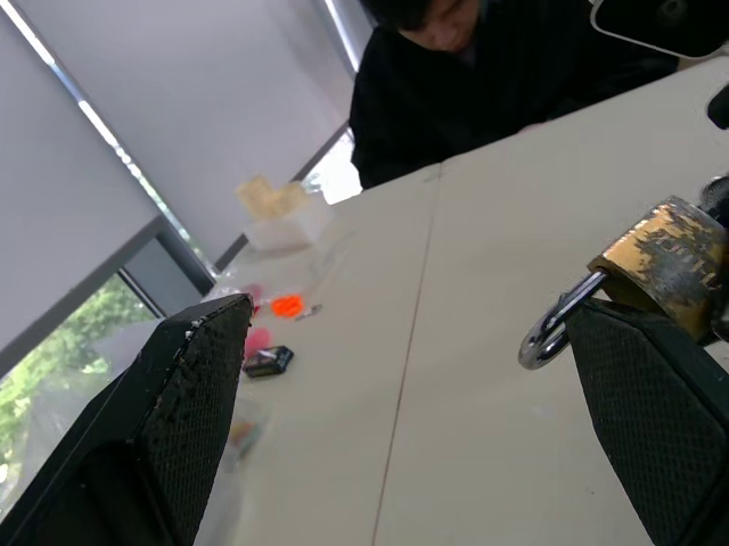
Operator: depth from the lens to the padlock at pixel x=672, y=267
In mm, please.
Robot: about 88 mm
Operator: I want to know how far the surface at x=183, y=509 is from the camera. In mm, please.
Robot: about 67 mm
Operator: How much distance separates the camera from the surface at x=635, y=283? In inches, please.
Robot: about 3.5 in
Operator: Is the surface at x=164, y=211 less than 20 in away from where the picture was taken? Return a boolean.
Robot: false
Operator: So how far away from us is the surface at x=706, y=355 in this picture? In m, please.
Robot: about 0.067 m
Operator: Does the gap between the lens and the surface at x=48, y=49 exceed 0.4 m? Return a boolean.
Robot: true
